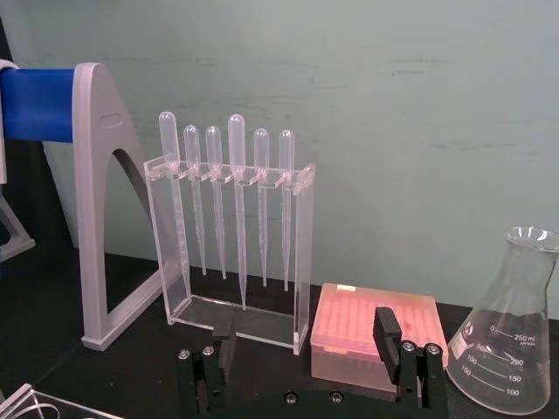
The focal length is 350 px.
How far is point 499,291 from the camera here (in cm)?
27.7

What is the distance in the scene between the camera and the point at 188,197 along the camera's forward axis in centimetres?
78.9

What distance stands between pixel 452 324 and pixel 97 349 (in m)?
0.390

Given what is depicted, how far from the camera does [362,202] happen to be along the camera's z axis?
709mm

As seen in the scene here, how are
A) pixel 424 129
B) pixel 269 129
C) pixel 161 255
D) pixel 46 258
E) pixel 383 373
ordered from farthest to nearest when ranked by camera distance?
1. pixel 269 129
2. pixel 424 129
3. pixel 46 258
4. pixel 161 255
5. pixel 383 373

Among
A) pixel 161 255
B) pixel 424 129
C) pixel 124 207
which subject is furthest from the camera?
pixel 124 207

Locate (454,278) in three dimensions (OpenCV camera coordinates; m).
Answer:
(0.379, 0.148, 0.736)

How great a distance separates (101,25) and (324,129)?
1.658ft

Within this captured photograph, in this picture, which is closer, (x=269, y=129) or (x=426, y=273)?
(x=269, y=129)

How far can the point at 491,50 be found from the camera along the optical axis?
546 millimetres

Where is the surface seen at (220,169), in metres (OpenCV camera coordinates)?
(-0.054, -0.037, 0.317)

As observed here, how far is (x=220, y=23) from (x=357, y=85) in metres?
0.283

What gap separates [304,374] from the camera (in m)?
0.329

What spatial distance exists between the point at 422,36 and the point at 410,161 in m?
0.213

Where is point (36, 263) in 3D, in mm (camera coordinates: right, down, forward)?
(-365, 80, 513)

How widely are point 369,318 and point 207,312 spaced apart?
0.612 feet

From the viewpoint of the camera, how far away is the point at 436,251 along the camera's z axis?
0.718m

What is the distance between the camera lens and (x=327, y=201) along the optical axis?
0.726m

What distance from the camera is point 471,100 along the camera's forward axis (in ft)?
1.907

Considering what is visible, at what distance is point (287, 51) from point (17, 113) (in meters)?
0.444

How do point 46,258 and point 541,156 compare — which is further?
point 541,156

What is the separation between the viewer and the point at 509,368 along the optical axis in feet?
0.892

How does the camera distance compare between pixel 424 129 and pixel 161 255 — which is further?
pixel 424 129
